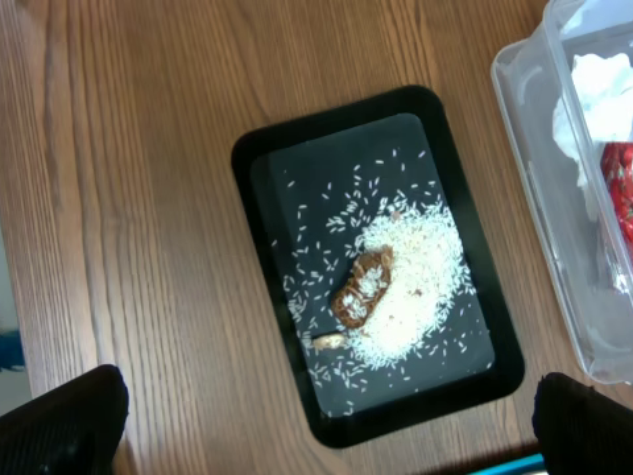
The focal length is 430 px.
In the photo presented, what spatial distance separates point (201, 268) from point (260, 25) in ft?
0.77

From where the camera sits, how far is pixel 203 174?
0.40 m

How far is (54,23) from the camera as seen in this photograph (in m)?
0.41

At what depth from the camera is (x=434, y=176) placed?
39.4 centimetres

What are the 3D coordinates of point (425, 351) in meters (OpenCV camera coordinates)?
(0.099, 0.104, 0.385)

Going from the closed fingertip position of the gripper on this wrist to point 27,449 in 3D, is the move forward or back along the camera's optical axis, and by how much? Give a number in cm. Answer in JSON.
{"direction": "back", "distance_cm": 2.8}

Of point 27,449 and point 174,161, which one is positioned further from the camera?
point 174,161

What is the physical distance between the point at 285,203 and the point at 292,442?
0.22m

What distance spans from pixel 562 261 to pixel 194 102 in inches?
14.67

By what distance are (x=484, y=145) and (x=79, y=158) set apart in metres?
0.38

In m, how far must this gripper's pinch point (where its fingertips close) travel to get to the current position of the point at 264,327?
0.30

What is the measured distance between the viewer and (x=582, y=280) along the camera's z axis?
382 mm

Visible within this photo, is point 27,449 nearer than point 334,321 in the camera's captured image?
Yes

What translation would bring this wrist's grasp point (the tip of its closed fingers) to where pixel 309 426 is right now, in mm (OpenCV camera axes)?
(-9, 130, 275)

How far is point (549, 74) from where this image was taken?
1.241 feet

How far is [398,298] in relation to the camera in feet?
1.24

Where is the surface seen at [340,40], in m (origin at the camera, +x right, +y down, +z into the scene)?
(0.023, -0.188, 0.407)

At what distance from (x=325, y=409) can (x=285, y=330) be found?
0.08m

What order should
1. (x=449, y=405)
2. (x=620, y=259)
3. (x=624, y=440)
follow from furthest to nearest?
(x=449, y=405), (x=620, y=259), (x=624, y=440)

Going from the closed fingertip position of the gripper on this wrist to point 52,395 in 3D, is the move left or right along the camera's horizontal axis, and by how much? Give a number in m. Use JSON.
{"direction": "left", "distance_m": 0.050}

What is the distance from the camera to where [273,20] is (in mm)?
409

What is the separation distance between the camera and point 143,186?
401 mm

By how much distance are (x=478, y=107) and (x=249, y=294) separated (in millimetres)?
276

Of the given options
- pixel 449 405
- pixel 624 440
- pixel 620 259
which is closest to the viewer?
pixel 624 440

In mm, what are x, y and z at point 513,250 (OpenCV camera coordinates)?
(183, 12, 390)

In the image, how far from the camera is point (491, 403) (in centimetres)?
38.2

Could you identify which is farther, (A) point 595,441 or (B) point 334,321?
(B) point 334,321
